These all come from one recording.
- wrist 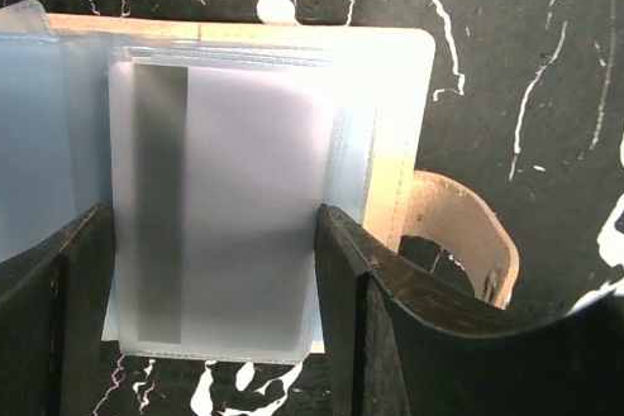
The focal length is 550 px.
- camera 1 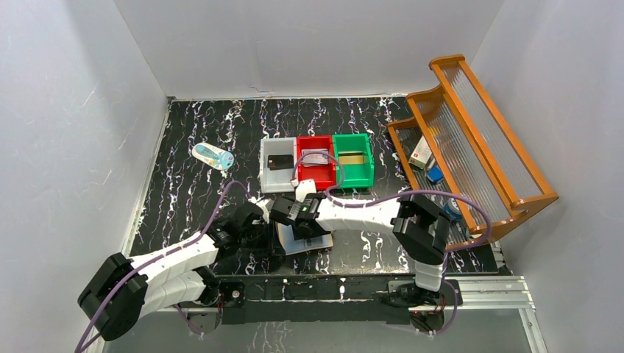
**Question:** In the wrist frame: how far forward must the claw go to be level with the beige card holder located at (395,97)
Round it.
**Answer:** 3 cm

